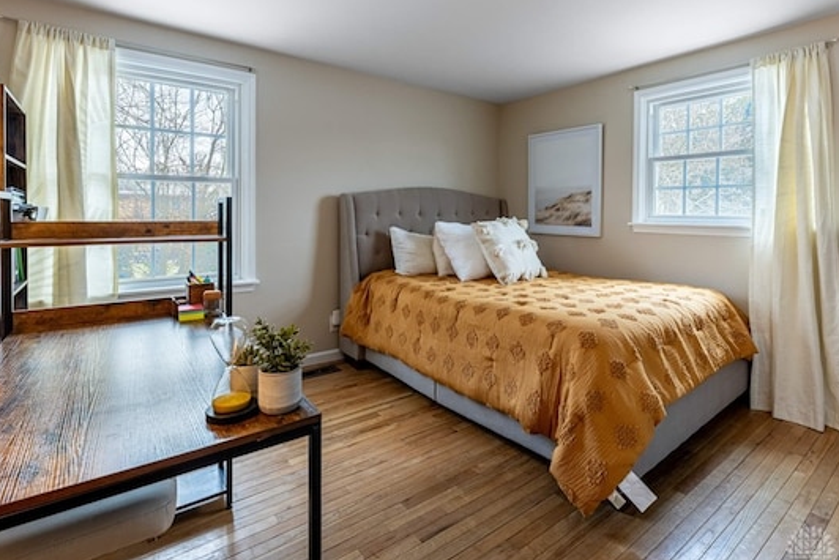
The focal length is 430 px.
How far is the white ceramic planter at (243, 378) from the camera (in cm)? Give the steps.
Opposite edges: (253, 365), (253, 396)
Actual size ≈ 7.0 cm
Size in pixels = 396 - 365 = 31 px
Depth = focal length × actual size / size in pixels = 430 × 7.0 / 31 = 97.1 cm
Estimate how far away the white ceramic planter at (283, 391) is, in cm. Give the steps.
Opposite edges: (280, 371), (280, 414)
Actual size ≈ 9.3 cm
Size in pixels = 414 - 371 = 43 px
Depth = focal length × actual size / size in pixels = 430 × 9.3 / 43 = 93.0 cm
